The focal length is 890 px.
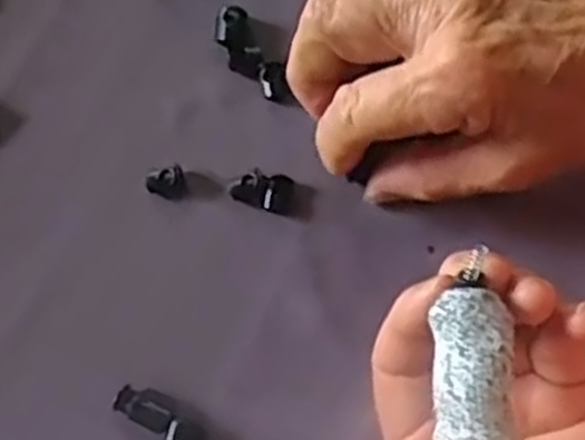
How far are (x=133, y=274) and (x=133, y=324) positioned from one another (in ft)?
0.061

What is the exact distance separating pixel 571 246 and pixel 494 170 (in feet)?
0.181

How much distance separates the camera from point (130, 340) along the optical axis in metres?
0.320

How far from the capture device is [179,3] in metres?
0.357

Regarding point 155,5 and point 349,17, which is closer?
point 349,17

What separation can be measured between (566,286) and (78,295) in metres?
0.177

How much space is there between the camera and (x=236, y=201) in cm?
33.4

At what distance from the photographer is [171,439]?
0.308 metres

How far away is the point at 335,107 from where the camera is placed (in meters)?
0.294

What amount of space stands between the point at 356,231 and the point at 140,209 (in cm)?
8.0

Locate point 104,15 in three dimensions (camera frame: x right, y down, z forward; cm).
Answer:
(-7.4, -8.0, 35.7)

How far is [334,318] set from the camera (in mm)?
319

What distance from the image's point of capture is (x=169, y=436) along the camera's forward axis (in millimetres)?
309

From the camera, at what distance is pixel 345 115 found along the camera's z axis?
0.290 m

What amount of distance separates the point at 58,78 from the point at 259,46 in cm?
7.9

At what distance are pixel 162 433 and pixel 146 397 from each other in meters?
0.014

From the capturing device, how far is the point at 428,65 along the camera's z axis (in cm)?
26.9

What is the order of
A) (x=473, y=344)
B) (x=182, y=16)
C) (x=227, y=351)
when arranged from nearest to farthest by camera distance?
(x=473, y=344)
(x=227, y=351)
(x=182, y=16)

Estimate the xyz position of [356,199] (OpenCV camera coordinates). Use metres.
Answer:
(0.024, -0.007, 0.333)

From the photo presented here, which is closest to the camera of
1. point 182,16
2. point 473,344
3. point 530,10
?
point 473,344

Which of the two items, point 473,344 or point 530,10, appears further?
point 530,10

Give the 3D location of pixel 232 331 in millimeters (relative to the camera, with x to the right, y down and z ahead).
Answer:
(-21, 40, 319)
